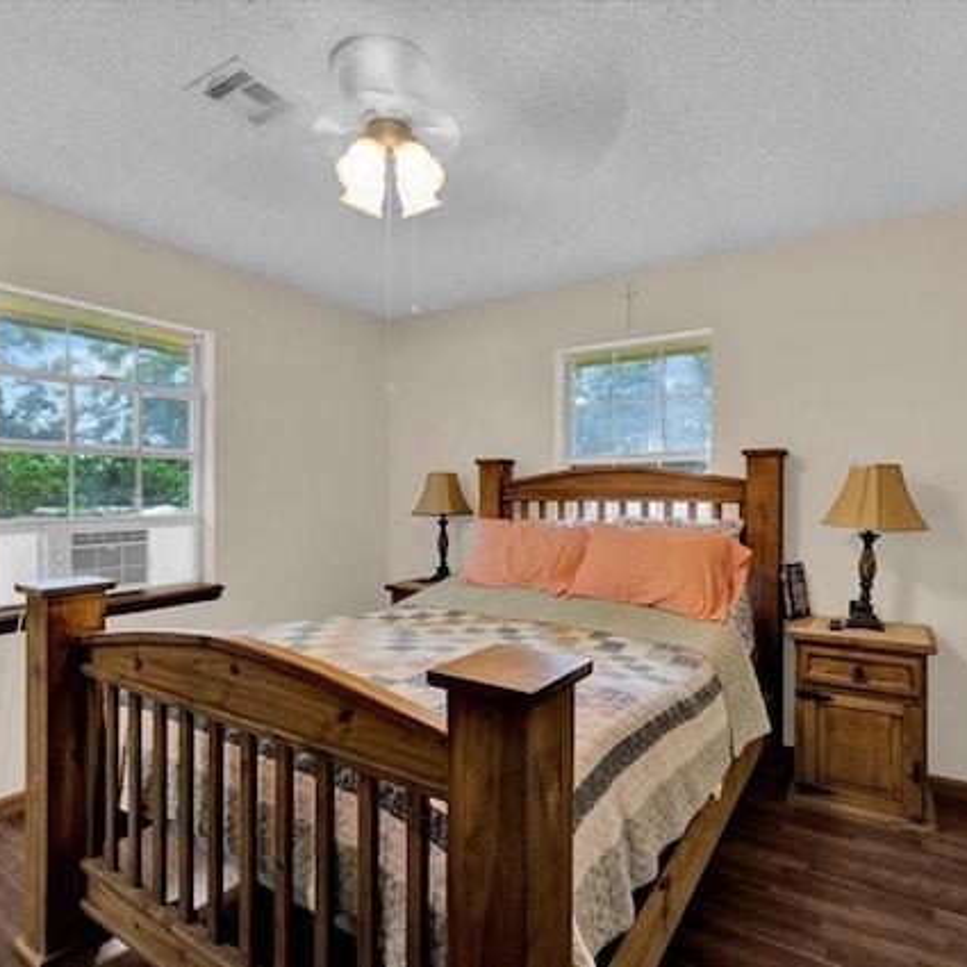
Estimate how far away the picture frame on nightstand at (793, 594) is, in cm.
289.8
